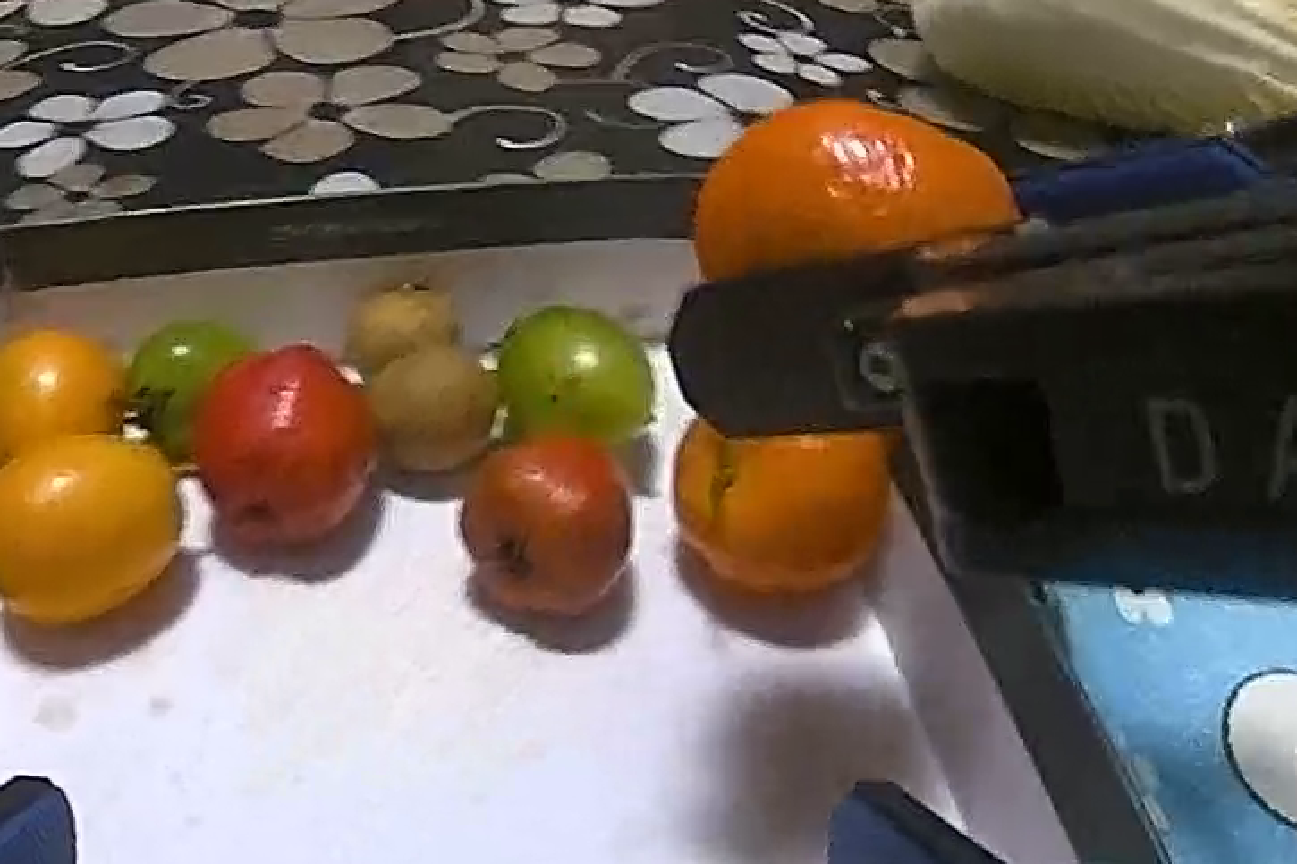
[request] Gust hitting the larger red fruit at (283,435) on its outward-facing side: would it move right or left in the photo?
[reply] right
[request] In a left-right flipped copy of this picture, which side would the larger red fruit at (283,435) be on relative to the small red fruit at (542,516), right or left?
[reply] right
